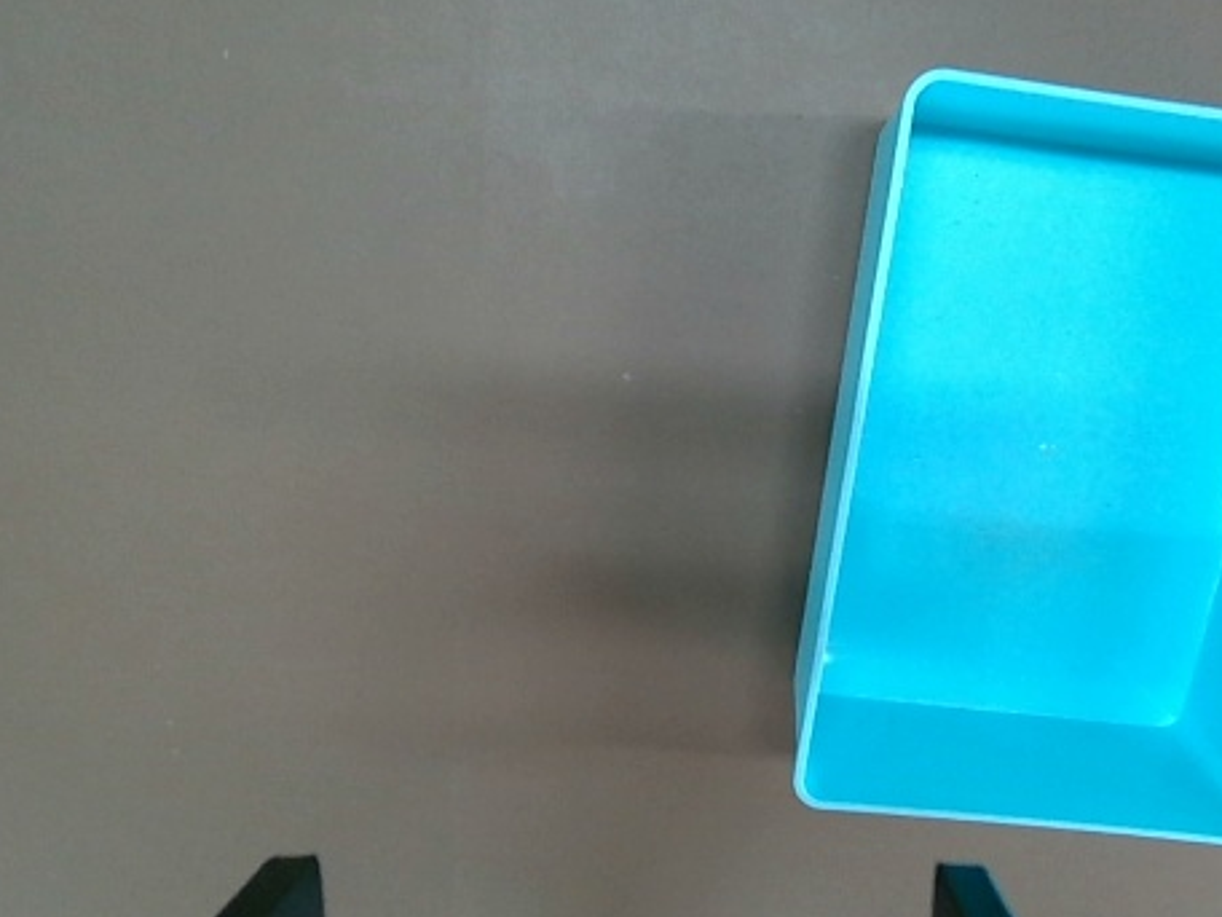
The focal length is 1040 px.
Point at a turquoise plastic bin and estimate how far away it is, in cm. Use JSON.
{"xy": [1148, 333], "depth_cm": 51.8}
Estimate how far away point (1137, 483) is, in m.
0.541
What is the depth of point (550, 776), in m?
0.585
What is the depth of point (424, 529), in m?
0.542
